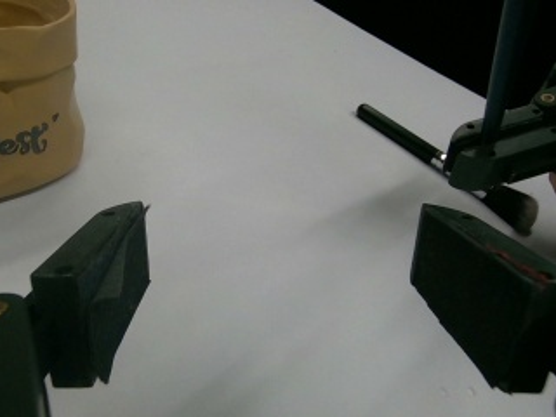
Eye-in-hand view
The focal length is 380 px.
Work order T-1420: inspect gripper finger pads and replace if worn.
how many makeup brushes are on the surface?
There is one makeup brush.
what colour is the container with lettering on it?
It's tan.
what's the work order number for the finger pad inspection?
The work order number is T-1420.
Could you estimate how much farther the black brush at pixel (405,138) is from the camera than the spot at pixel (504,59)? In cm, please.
18.2 centimetres.
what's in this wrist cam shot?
A white surface with a makeup brush on the right, part of a tan container with lettering at the upper left, and dark gripper jaws at the edges, with part of another dark tool or gripper near the brush.
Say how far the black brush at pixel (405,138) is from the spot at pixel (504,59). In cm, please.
18.4 centimetres.
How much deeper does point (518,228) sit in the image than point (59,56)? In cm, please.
14.3 centimetres.
